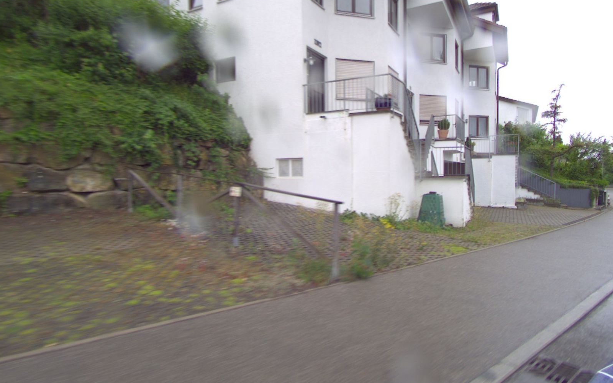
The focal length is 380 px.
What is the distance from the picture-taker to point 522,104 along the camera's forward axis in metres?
34.4

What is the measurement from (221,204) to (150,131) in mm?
2428

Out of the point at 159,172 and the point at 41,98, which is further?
the point at 159,172

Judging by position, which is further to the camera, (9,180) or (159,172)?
(159,172)

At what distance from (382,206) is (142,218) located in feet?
19.6

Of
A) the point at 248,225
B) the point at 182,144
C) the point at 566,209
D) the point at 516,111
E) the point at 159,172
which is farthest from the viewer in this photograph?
the point at 516,111

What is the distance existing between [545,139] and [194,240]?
2703 centimetres

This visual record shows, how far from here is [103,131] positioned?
869cm

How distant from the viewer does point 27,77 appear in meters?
8.21

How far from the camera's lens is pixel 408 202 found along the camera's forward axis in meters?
11.8

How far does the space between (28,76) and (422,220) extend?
1072 centimetres

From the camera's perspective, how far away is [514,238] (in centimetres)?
955

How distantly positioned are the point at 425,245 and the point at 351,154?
3.80 metres

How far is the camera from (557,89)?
22.4 metres

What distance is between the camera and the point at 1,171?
7.38 meters

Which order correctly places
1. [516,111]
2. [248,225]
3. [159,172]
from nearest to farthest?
[248,225]
[159,172]
[516,111]

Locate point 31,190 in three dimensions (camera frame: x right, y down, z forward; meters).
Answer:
(-5.56, -0.03, 7.67)

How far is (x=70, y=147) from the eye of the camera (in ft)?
26.7

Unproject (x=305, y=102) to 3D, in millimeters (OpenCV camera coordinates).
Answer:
(-13, -2524, 11177)

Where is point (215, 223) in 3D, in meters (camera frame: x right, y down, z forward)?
(-1.98, 0.66, 8.27)

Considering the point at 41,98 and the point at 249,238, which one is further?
the point at 41,98

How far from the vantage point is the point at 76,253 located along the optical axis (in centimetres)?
554

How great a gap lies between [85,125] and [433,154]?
425 inches
